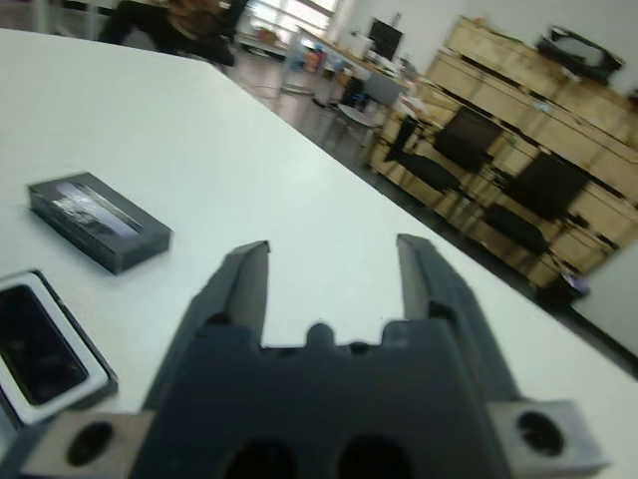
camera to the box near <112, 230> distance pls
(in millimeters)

244 mm

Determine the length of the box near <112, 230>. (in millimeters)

111 mm

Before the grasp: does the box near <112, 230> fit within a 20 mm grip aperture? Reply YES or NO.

NO

